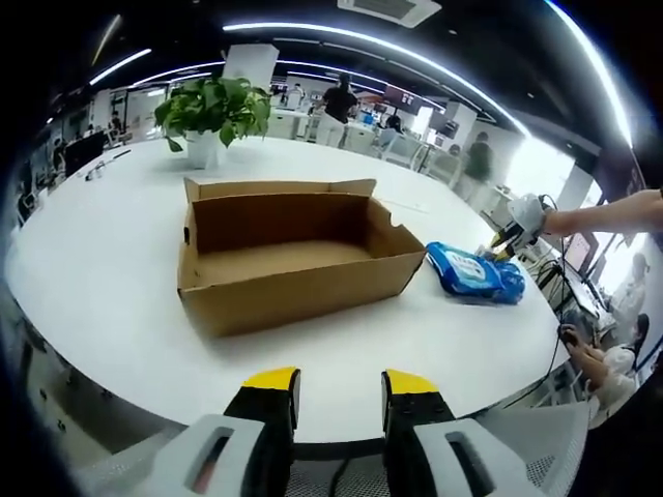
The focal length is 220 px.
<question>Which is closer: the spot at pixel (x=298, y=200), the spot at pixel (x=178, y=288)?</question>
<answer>The spot at pixel (x=178, y=288).</answer>
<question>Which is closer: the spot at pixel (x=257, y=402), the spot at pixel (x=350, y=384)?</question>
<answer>The spot at pixel (x=257, y=402).</answer>
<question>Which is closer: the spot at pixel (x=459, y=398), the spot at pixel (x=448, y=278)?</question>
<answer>The spot at pixel (x=459, y=398).</answer>
